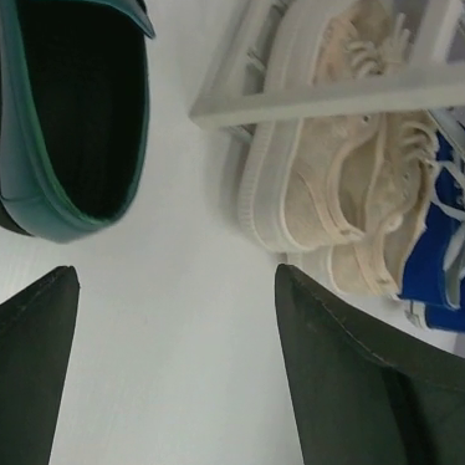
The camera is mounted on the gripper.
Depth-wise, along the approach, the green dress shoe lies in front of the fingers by 17.2 centimeters.
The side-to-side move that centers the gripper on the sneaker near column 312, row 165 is 10.1 centimeters to the right.
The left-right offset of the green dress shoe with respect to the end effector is 7.0 centimeters to the left.
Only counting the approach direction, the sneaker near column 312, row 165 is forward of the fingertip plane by 17.8 centimeters.
